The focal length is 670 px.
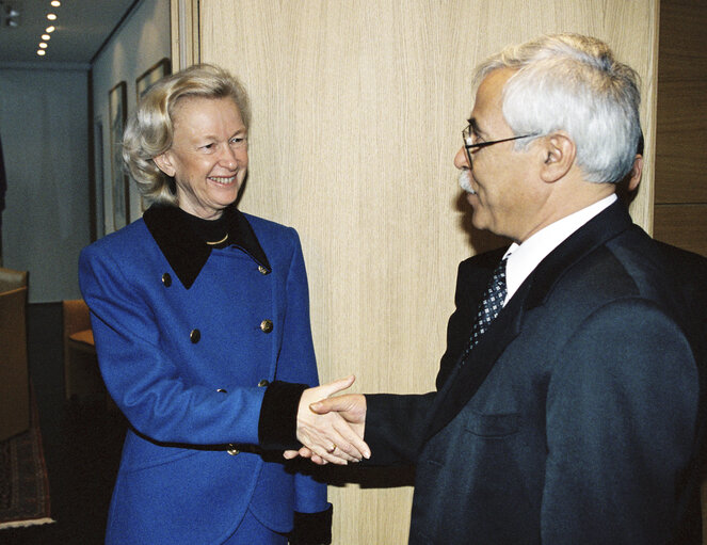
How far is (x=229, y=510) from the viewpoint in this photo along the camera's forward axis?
164 cm

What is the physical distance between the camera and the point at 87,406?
5449 millimetres

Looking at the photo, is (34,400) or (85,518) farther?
(34,400)

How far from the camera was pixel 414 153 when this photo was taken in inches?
81.9

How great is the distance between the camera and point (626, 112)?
124cm

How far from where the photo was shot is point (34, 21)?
8.31 meters

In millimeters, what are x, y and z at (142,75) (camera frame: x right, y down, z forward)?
(-1918, -1792, 6062)

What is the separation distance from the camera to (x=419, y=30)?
204 cm

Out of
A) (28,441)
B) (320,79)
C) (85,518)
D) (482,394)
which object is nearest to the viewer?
(482,394)

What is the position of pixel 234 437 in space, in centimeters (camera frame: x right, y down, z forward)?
(-28, 39, 157)

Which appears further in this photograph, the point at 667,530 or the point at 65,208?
the point at 65,208

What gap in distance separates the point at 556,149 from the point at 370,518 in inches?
54.6

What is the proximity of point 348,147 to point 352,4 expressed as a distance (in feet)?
1.39

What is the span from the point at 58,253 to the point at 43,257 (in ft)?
0.78

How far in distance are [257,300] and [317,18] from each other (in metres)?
0.87

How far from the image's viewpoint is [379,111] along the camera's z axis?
2.04m

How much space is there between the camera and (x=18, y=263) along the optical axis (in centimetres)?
1084

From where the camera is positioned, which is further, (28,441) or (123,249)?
(28,441)

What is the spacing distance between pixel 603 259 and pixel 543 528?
1.53 ft

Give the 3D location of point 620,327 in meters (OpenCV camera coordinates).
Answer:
(0.42, 0.09, 1.05)

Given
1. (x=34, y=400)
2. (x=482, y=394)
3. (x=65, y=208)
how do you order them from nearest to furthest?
(x=482, y=394), (x=34, y=400), (x=65, y=208)

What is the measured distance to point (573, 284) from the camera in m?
1.17

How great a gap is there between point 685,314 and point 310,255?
116cm
